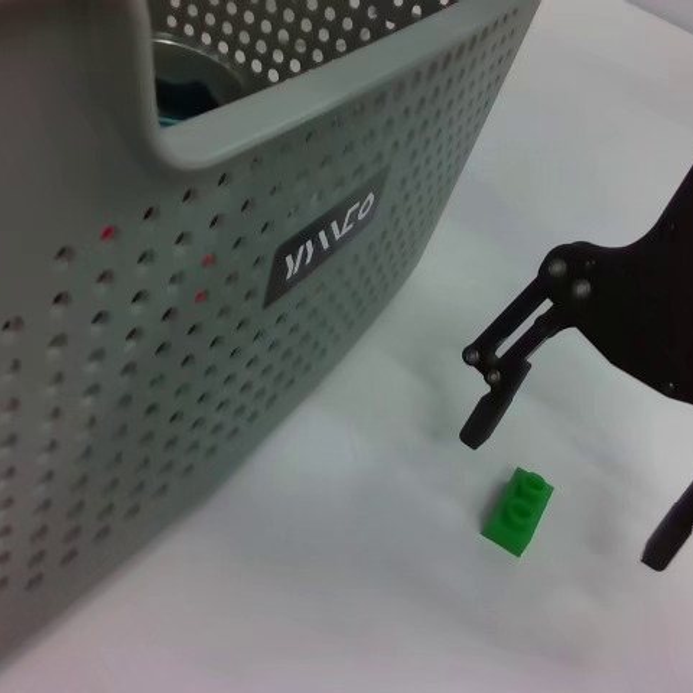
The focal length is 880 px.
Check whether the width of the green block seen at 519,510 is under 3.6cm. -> yes
